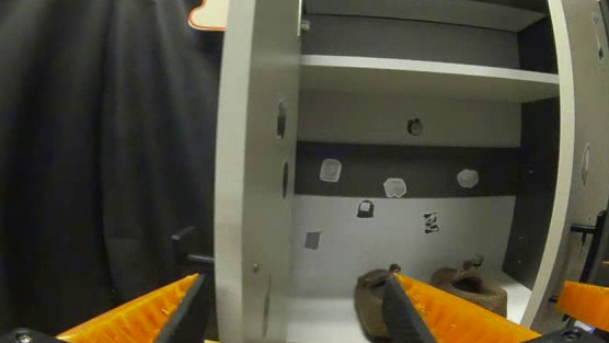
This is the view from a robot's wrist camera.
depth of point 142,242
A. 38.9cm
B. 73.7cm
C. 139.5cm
B.

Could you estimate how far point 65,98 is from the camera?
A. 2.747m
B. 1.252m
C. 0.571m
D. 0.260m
C.

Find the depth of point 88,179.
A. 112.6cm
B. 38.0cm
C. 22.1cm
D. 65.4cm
D.

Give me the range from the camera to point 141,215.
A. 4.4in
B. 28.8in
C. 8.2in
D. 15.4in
B.

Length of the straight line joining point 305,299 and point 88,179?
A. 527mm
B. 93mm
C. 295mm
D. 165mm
A.

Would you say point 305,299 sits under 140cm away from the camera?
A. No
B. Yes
B.

